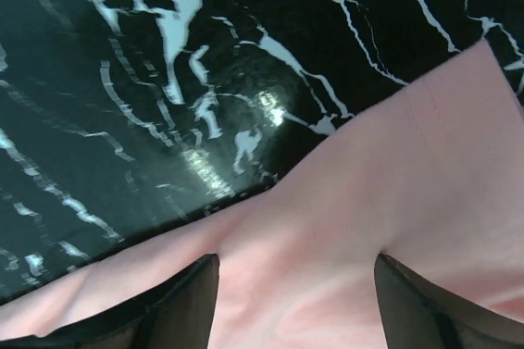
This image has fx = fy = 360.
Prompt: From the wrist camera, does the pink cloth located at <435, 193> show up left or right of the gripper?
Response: right

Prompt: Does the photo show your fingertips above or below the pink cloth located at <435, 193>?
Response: below

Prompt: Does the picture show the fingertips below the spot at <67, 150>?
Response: yes

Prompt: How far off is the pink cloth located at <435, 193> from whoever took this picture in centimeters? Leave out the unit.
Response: 13.2

